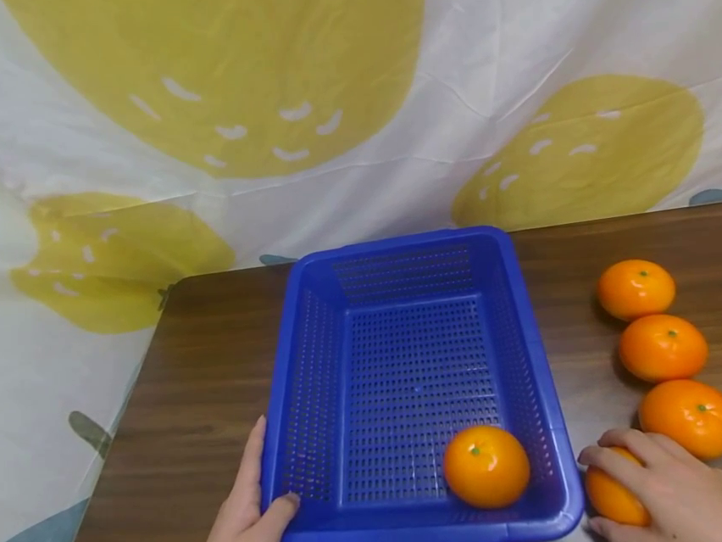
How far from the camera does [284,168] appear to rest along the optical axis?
49.9 cm

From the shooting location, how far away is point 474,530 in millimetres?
317

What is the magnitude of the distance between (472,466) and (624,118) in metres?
0.426

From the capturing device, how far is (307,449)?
0.437 m

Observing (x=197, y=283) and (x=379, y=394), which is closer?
(x=379, y=394)

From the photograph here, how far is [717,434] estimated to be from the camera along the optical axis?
349 millimetres

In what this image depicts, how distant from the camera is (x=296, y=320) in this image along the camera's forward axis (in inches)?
19.62

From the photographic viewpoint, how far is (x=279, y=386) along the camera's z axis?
1.452ft

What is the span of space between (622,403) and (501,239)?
0.232 meters

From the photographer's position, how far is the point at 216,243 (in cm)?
63.4

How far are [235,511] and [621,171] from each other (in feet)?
1.893

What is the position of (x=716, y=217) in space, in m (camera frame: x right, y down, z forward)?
(0.472, -0.079, 0.551)

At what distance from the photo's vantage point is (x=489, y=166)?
19.47 inches

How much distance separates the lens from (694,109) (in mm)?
455

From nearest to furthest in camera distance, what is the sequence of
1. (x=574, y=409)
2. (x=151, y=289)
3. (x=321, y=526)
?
(x=321, y=526) < (x=574, y=409) < (x=151, y=289)

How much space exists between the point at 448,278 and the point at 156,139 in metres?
0.367

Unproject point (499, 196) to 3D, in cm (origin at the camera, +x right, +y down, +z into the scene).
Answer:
(18.2, -10.8, 56.5)

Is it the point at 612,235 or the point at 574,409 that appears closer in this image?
the point at 574,409

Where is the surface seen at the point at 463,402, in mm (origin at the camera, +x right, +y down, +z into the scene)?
(117, 165, 484)

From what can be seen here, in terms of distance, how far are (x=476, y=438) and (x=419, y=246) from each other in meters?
0.252

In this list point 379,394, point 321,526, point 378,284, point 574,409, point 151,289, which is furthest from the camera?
point 151,289

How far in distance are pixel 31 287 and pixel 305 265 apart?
309 millimetres

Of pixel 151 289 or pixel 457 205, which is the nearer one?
pixel 457 205
